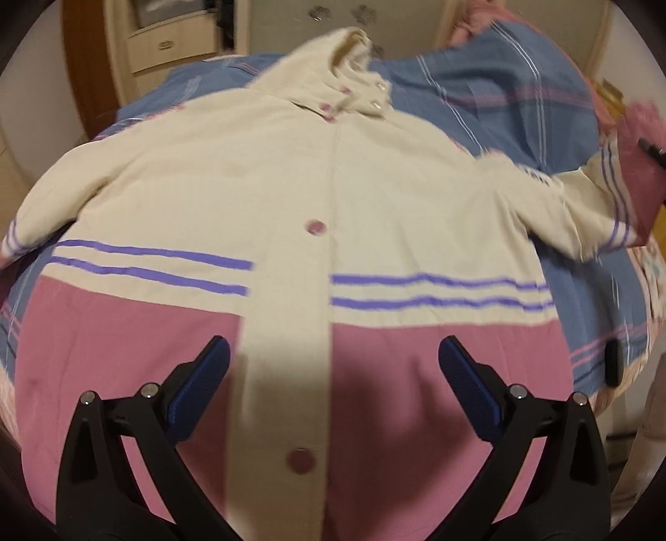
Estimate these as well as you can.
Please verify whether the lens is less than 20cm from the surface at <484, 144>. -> no
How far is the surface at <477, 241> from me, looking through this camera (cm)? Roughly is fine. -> 21cm
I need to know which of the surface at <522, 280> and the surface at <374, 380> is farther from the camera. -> the surface at <522, 280>
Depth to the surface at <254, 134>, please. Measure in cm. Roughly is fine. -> 26cm
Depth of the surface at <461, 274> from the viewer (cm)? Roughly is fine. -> 19cm
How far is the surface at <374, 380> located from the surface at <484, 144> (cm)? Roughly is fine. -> 50cm
